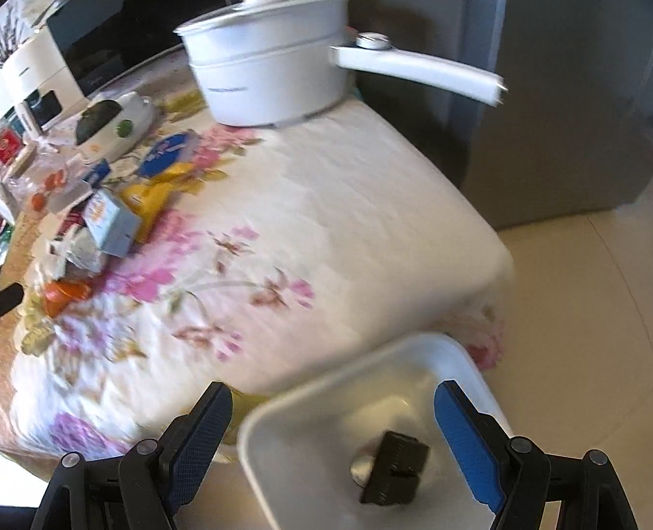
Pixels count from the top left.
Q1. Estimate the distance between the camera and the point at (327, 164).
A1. 31.8 cm.

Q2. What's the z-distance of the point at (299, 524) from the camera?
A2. 20.2 cm.

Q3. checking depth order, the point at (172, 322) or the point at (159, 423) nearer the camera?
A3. The point at (159, 423).

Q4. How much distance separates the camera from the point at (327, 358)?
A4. 20.6 cm.

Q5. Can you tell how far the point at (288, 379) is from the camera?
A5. 20.7 cm.

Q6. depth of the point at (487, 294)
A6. 23.5 cm.

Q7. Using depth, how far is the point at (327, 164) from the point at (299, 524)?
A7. 37.3 cm.

